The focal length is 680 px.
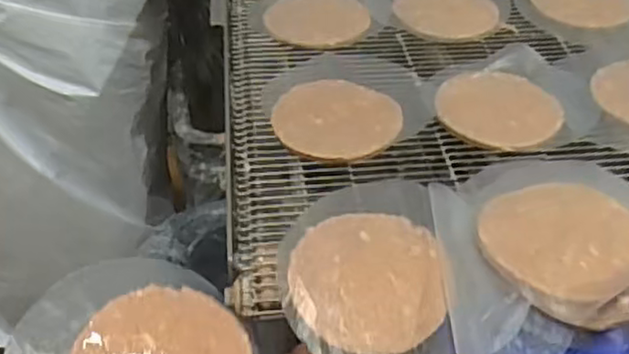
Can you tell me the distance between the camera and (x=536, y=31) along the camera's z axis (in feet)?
1.820

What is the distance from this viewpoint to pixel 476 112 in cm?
46.5

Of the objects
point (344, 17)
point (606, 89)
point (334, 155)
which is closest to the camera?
point (334, 155)

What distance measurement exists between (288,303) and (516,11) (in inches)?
13.83

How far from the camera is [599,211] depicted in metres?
0.378

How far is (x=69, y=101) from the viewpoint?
2.406 ft

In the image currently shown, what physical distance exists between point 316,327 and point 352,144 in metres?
0.143

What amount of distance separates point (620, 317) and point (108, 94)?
585 millimetres

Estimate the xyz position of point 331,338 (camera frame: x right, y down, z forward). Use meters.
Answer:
(0.009, 0.082, 0.340)

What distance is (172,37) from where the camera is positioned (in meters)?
0.983

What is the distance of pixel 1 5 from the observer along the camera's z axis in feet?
2.245

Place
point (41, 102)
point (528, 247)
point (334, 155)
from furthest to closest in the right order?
point (41, 102)
point (334, 155)
point (528, 247)

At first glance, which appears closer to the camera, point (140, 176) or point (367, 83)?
point (367, 83)

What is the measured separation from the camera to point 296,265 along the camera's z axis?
361mm

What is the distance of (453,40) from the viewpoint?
543mm

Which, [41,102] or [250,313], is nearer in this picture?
[250,313]

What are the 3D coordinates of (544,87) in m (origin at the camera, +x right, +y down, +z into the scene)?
(0.167, -0.065, 0.489)

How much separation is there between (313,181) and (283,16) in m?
0.195

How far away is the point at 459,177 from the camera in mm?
425

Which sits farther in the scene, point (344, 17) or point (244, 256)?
point (344, 17)

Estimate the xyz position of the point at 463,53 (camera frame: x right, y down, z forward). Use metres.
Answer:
(0.118, -0.098, 0.533)

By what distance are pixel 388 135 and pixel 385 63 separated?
0.096 metres

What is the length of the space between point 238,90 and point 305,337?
0.728ft
